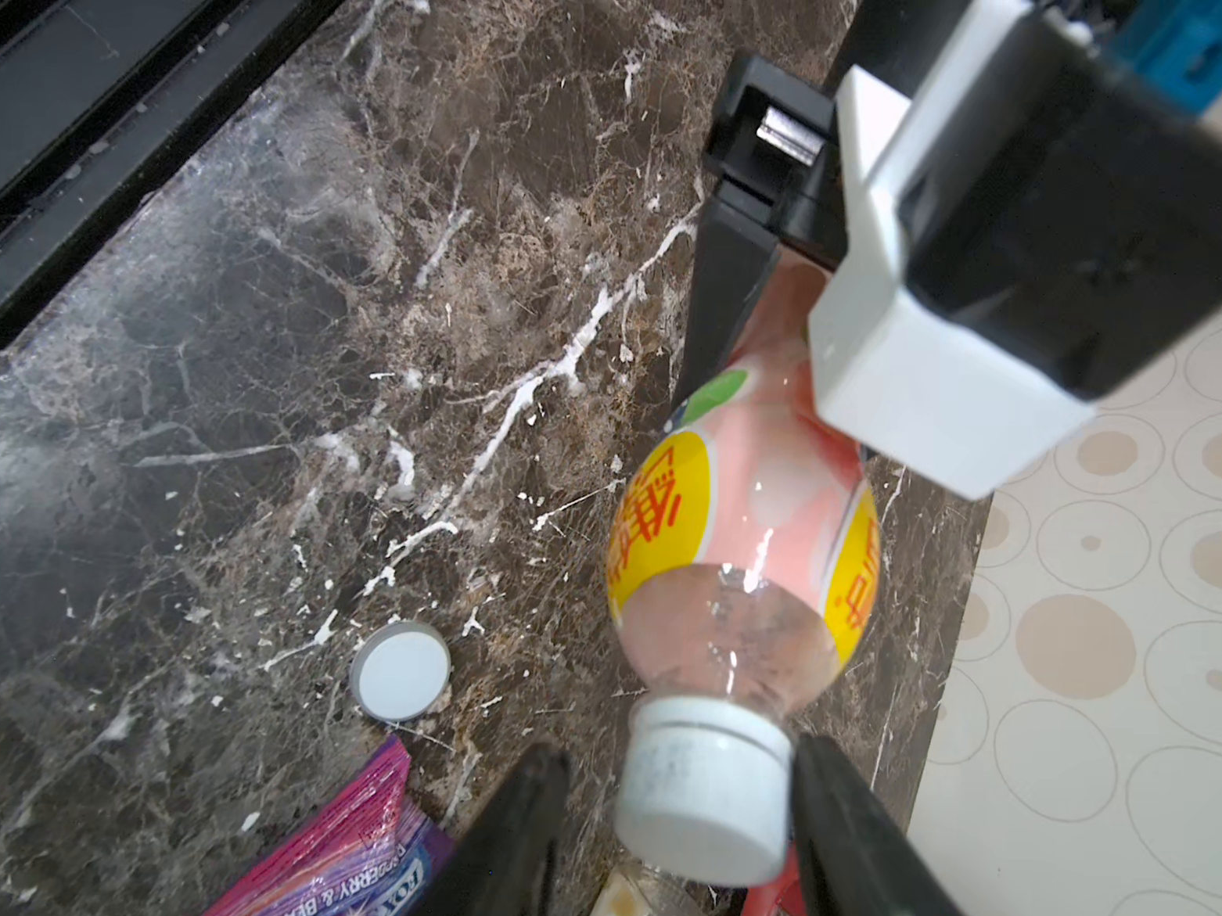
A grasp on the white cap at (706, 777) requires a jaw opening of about 1.1 inches.
